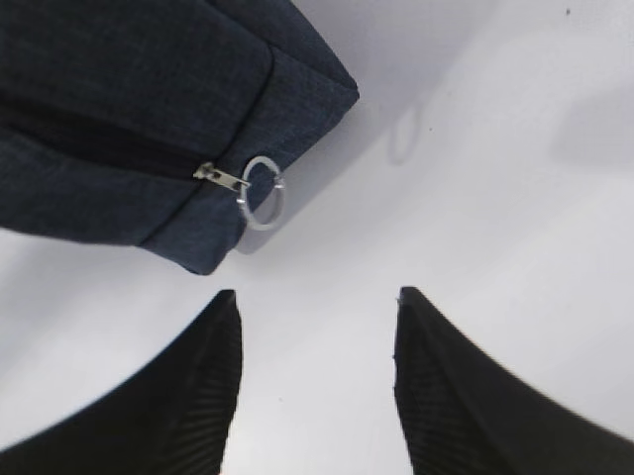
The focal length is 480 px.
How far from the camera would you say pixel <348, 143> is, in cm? 26
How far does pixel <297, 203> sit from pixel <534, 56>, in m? 0.14
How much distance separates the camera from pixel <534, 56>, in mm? 232
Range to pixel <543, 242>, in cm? 23
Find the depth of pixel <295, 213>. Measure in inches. 11
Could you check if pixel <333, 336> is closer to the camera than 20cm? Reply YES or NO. NO.
